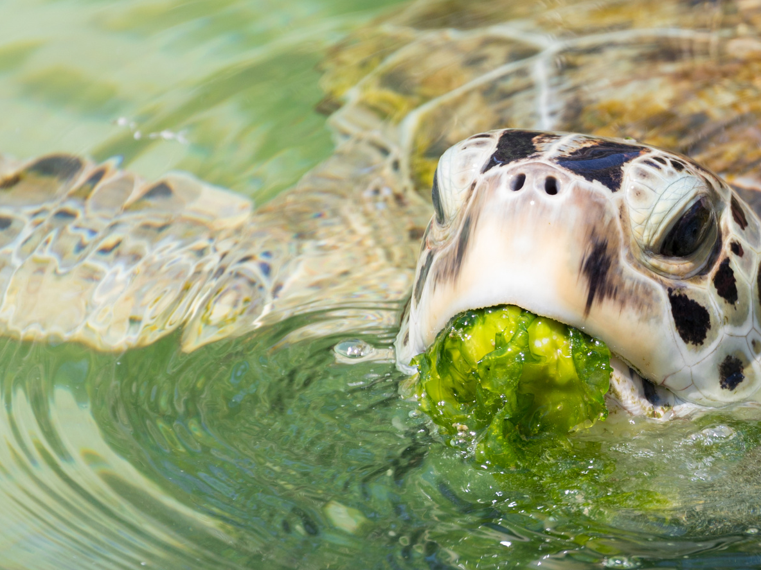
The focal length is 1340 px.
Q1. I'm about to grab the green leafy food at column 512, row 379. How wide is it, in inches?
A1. 2.5 inches

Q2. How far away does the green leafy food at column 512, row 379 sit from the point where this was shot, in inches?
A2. 16.8 inches

